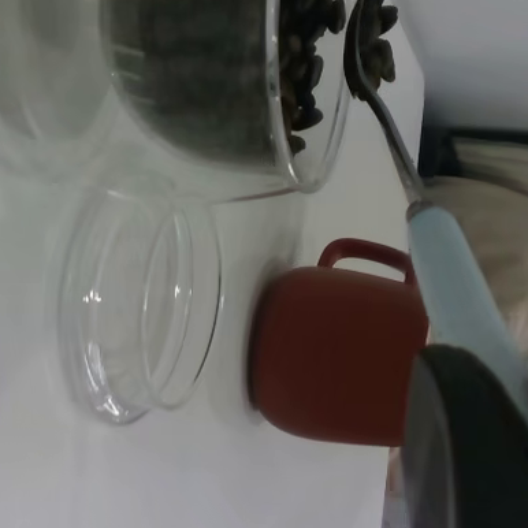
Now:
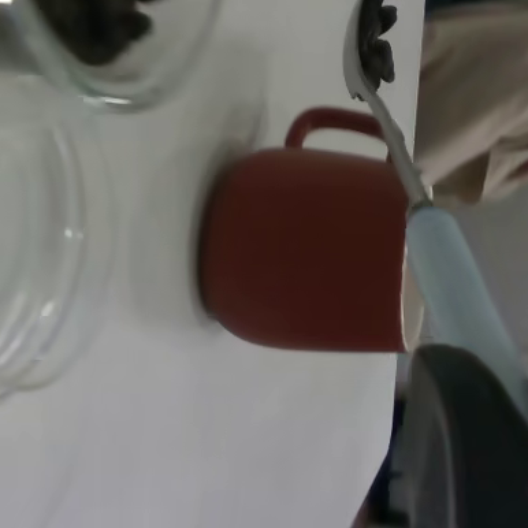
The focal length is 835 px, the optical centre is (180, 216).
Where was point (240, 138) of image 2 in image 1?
[282, 258]
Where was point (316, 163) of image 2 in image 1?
[344, 279]
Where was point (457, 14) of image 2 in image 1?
[442, 182]
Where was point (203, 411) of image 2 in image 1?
[239, 494]
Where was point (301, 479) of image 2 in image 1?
out of view
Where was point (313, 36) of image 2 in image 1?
[336, 183]
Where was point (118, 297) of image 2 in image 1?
[195, 371]
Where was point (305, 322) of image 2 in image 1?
[339, 412]
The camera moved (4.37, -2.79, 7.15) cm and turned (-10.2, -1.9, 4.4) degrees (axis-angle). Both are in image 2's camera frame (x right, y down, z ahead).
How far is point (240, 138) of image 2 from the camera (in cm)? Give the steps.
Same point in image 1: (282, 258)
Lens distortion: small
Corrected for the turn = (282, 258) rotated by (10.2, 1.9, -4.4) degrees = (308, 100)
Parallax in x = 308 - 240 = 68 px
Pixels from centre = 308 - 180 = 128 px
Depth = (focal length · move right - pixels from centre · move ahead) / parallax = (835 · 4.37 - 128 · 7.15) / 68 = (3648.95 - 915.2) / 68 = 2733.75 / 68 = 40.2 cm
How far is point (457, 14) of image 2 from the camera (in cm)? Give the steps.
Same point in image 1: (442, 182)
Lens distortion: small
Corrected for the turn = (442, 182) rotated by (10.2, 1.9, -4.4) degrees = (471, 7)
Parallax in x = 471 - 457 = 14 px
Pixels from centre = 471 - 180 = 291 px
Depth = (focal length · move right - pixels from centre · move ahead) / parallax = (835 · 4.37 - 291 · 7.15) / 14 = (3648.95 - 2080.65) / 14 = 1568.3 / 14 = 112.0 cm
